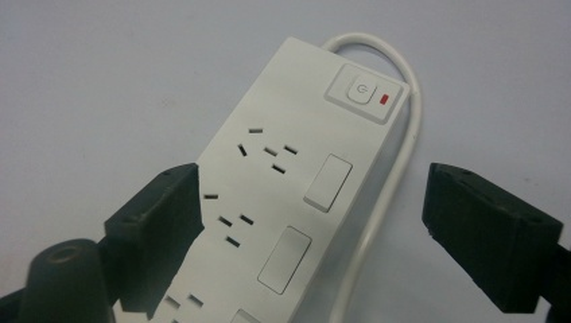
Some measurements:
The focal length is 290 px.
**If a loop walks image rows from top to bottom, which of the power button near (364, 86) or the power strip does it hit first?**
the power button

**Reading the photo row by row from the top, which of the power button near (364, 86) or the power strip would you reach first?**
the power button

